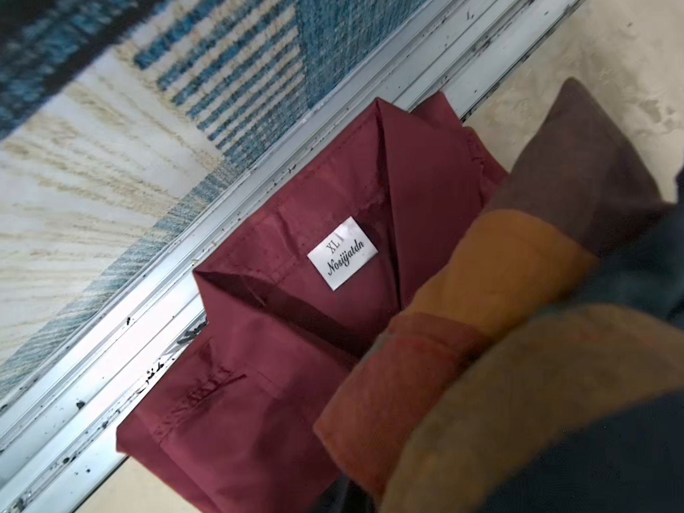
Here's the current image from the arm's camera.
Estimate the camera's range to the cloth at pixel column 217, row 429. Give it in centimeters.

~18.4 centimetres.

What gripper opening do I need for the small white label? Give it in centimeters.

~3.1 centimetres.

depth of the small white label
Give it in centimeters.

~17.8 centimetres.

